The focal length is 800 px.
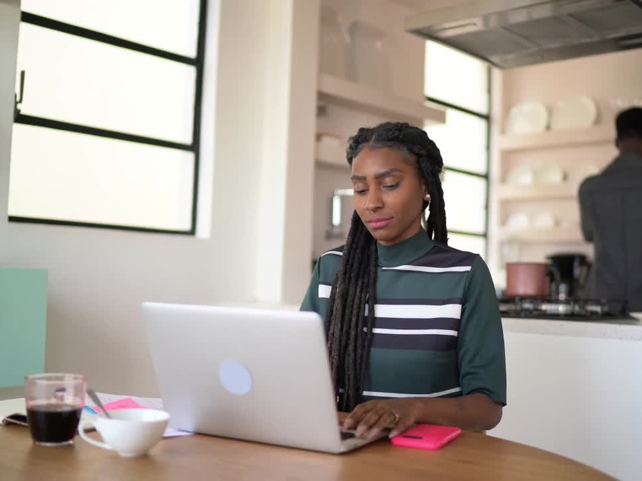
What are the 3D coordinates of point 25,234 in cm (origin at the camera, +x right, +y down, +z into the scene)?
(-118, -3, 324)

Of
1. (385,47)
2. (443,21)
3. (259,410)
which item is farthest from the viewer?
(385,47)

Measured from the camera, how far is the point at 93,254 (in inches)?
137

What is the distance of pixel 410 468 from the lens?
1.00m

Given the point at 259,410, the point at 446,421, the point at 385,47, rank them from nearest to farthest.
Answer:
the point at 259,410 < the point at 446,421 < the point at 385,47

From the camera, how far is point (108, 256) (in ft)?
11.6

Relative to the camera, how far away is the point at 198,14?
4007mm

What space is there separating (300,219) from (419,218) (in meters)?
2.48

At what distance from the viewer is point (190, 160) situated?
3.99 meters

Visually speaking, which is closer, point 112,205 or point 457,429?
point 457,429

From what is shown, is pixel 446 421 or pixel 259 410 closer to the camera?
pixel 259 410

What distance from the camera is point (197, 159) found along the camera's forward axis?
4.01m

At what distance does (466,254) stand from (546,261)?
13.9 feet

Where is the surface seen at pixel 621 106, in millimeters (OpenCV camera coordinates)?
(2013, -898, 5257)

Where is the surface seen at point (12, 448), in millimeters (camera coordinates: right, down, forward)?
(-423, 286, 1114)

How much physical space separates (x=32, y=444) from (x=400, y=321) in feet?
2.27

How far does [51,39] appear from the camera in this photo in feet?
11.5

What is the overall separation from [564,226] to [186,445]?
4.73m

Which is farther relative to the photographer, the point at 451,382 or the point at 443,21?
the point at 443,21

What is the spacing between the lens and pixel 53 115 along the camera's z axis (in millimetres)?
3503

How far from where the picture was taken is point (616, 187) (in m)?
3.54

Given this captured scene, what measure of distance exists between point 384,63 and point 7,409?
12.4ft

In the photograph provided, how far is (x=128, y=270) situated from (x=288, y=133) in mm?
1055
